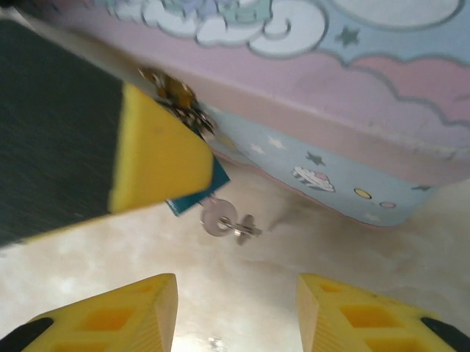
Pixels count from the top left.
Operator: How far are the gripper fingertips from the silvery key at (219, 218)?
Robot: 0.027 m
Operator: Exercise: find the lateral displacement from the fingertips to the padlock at (197, 196).
Robot: Left: 0.014 m
Operator: To point the jaws dead-on at the pale blue cartoon tin at (345, 96), how much should they move horizontally and vertically in the end effector's frame?
Robot: Right: 0.022 m / up: 0.062 m
Operator: Does the brassy clasp at (175, 94) lie on the left-hand or right-hand side of the gripper?
Robot: Left
Operator: depth from camera for the brassy clasp at (175, 94)
Robot: 0.092 m
Operator: Going 0.01 m along the direction the fingers point: short of the padlock at (197, 196) still? Answer yes or no.
Robot: Yes
Operator: Using the camera on the wrist, should the hand be nudged up or down to point right at the brassy clasp at (175, 94)?
Robot: Up
